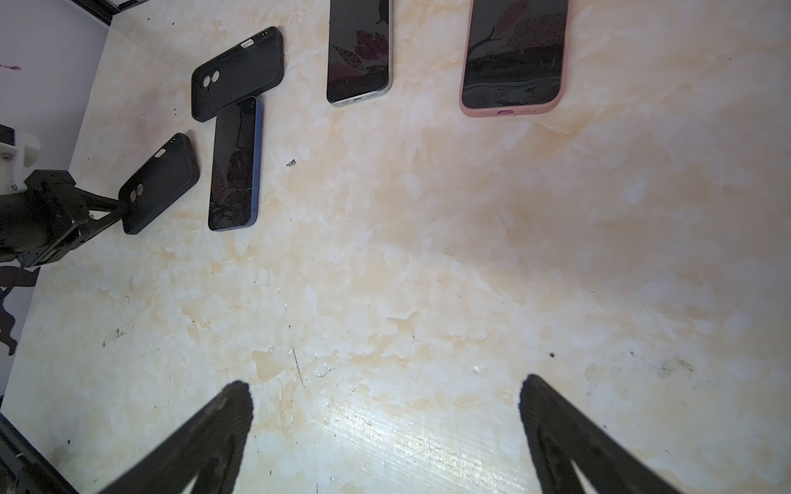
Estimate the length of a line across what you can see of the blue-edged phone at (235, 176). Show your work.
True span: about 14.7 cm
Edge pixels: (231, 229), (241, 100)
Span in pixels = sqrt((241 - 231)^2 + (229 - 100)^2) = 129 px
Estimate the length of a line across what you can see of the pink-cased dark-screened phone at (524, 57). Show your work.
True span: about 7.4 cm
Edge pixels: (466, 55), (566, 60)
Span in pixels = sqrt((566 - 466)^2 + (60 - 55)^2) = 100 px
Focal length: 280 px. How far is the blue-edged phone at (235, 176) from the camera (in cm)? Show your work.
Distance from the camera = focal length * true span / span in pixels = 280 * 14.7 / 129 = 31.9 cm
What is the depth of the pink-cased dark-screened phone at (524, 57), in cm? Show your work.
Distance from the camera = focal length * true span / span in pixels = 280 * 7.4 / 100 = 20.7 cm
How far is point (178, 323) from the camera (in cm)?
32.7
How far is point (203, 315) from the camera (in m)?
0.313
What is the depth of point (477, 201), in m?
0.216
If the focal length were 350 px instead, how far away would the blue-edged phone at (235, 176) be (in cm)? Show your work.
Distance from the camera = focal length * true span / span in pixels = 350 * 14.7 / 129 = 39.9 cm
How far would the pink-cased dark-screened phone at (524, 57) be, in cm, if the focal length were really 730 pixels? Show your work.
Distance from the camera = focal length * true span / span in pixels = 730 * 7.4 / 100 = 54.0 cm
